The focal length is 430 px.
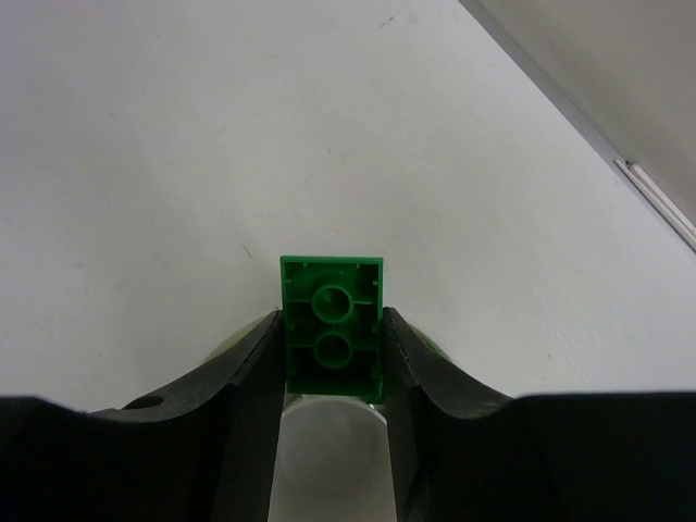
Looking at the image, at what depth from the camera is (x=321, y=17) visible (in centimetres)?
35.7

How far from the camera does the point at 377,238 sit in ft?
1.022

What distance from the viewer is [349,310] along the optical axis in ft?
0.433

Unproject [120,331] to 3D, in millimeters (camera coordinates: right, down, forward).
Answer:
(-153, 45, 284)

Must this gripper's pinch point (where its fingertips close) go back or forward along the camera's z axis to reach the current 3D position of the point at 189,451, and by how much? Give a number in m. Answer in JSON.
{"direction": "back", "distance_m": 0.091}

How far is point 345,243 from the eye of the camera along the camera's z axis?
309 millimetres

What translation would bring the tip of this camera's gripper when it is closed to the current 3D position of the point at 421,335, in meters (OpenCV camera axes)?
(0.054, 0.030, 0.145)

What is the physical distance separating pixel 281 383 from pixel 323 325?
0.075ft

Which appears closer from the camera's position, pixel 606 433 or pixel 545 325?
pixel 606 433

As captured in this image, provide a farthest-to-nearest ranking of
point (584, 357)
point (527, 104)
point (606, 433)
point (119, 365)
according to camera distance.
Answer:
point (527, 104), point (584, 357), point (119, 365), point (606, 433)

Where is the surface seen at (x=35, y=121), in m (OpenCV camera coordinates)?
(-0.235, -0.106, 0.316)

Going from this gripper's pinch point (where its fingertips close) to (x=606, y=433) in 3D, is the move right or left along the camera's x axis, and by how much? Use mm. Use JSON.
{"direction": "right", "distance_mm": 24}

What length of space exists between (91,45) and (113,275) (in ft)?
0.626

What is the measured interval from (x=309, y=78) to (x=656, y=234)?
0.297 metres

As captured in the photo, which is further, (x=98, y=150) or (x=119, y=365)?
(x=98, y=150)

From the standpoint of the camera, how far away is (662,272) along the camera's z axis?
321 mm

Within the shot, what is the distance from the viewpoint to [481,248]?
31.5 cm

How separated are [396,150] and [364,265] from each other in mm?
217

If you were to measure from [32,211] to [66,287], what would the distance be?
0.063 m

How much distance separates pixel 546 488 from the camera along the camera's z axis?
0.031m

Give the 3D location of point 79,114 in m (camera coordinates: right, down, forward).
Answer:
(-0.203, -0.112, 0.320)

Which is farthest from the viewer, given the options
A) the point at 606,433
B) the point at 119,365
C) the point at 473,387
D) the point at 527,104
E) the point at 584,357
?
the point at 527,104

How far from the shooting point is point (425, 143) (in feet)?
1.094

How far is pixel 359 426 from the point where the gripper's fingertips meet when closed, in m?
0.058

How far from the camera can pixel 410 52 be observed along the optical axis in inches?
13.94

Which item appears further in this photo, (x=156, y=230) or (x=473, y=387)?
(x=156, y=230)

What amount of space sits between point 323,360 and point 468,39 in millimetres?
333
